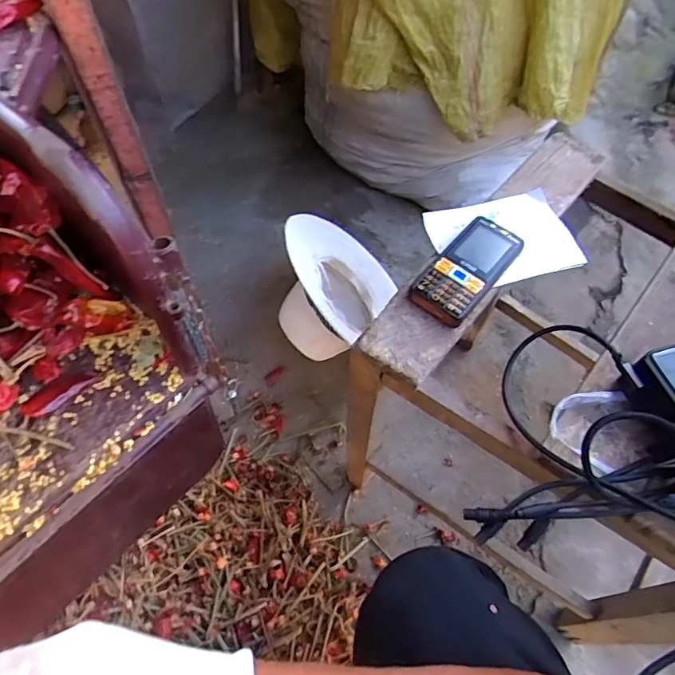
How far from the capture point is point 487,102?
2.684 feet

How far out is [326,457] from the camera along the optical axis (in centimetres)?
82.2

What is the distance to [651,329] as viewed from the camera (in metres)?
0.443

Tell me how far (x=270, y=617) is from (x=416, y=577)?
1.263 feet

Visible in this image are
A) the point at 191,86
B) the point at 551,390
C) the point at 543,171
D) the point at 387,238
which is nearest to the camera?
the point at 543,171

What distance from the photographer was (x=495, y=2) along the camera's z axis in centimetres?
71.5

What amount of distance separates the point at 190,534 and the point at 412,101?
2.536 ft

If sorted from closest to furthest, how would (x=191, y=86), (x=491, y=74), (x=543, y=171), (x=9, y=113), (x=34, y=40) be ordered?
(x=9, y=113) → (x=34, y=40) → (x=543, y=171) → (x=491, y=74) → (x=191, y=86)

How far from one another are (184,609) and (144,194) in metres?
0.516

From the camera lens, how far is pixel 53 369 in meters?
0.461

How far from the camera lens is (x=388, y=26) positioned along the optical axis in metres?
0.725

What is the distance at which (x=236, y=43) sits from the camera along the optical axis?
3.989 ft

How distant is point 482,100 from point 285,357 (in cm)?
54.8

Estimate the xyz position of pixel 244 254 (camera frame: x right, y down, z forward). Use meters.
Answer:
(-0.198, -0.176, 1.048)

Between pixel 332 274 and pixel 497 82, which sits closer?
pixel 497 82

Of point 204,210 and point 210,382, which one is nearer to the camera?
point 210,382

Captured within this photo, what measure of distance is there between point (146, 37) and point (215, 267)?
20.75 inches

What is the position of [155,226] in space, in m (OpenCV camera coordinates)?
(-0.205, -0.124, 0.555)

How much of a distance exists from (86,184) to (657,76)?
5.281 ft

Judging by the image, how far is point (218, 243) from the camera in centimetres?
109.2

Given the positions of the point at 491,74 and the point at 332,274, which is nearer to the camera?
the point at 491,74

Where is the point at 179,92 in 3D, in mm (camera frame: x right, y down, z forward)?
(-390, -604, 1212)

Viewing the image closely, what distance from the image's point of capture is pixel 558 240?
51.5cm
